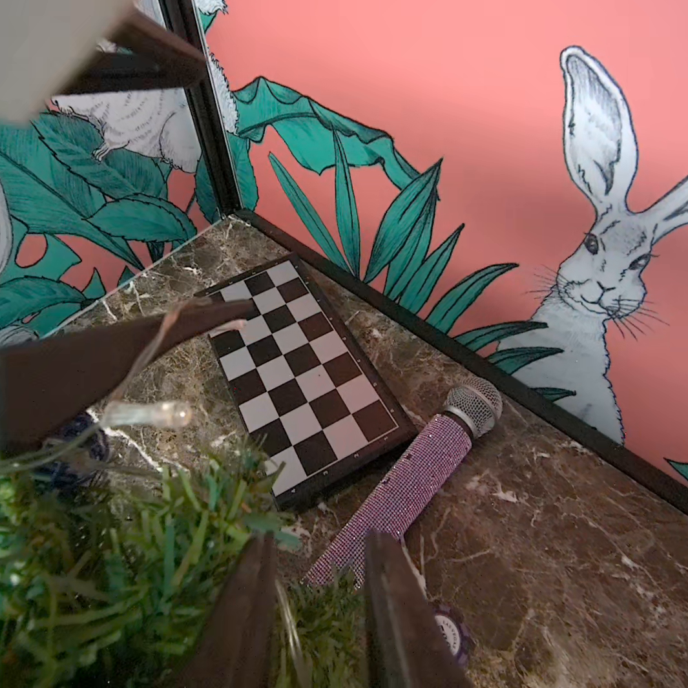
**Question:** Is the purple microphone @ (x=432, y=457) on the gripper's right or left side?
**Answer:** Right.

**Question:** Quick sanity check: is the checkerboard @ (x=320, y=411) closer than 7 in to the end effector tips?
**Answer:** No.

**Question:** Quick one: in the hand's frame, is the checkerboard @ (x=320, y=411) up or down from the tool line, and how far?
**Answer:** Down by 18.6 cm.

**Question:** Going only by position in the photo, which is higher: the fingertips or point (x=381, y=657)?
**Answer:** The fingertips.

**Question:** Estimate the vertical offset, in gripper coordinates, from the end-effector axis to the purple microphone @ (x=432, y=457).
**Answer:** Down by 18.7 cm.

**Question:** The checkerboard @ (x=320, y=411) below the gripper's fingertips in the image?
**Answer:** No.

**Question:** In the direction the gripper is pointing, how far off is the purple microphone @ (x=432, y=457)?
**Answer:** 22.3 cm.

